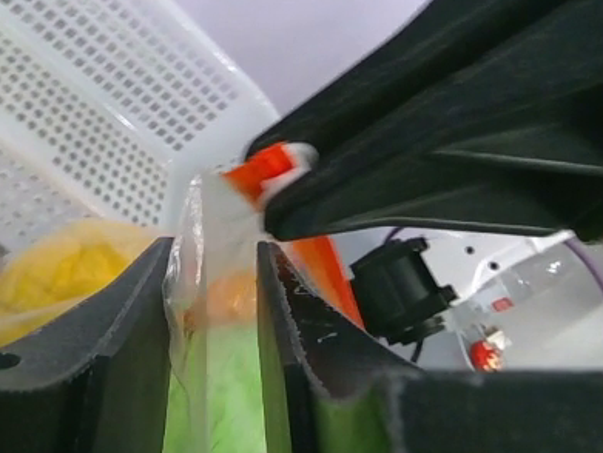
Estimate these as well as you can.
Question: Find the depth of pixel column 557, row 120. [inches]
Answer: 5 inches

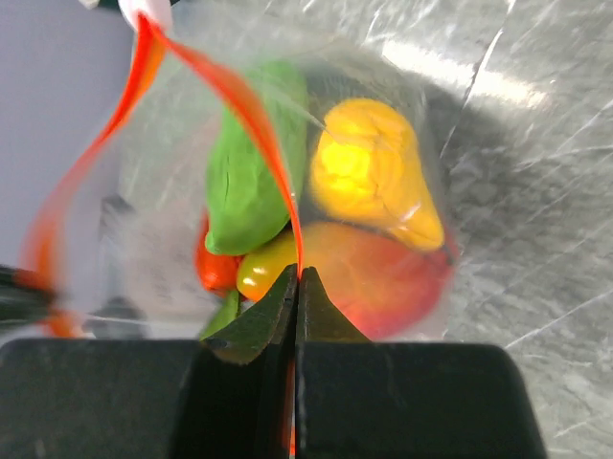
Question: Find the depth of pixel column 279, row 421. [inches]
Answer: 3 inches

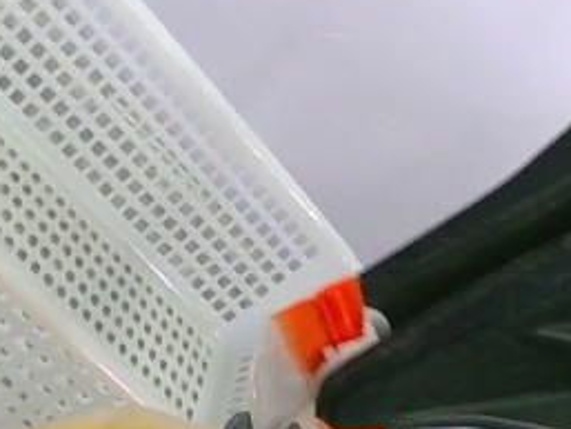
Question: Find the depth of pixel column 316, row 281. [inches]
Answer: 23 inches

